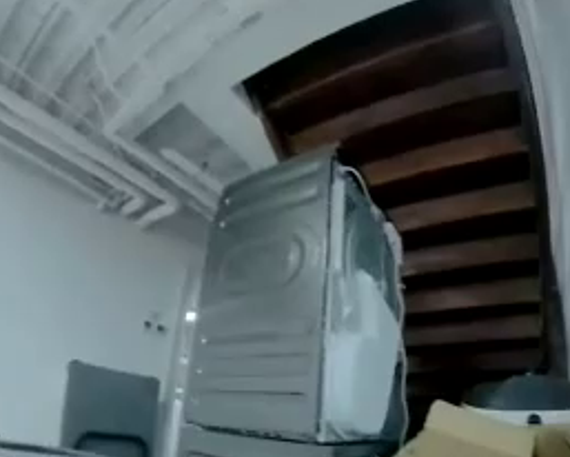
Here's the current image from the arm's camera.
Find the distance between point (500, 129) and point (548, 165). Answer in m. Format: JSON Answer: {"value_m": 0.43}
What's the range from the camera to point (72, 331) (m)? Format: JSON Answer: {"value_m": 1.99}
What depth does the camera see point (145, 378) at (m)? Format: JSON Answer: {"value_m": 2.06}
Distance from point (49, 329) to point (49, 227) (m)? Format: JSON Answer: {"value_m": 0.67}
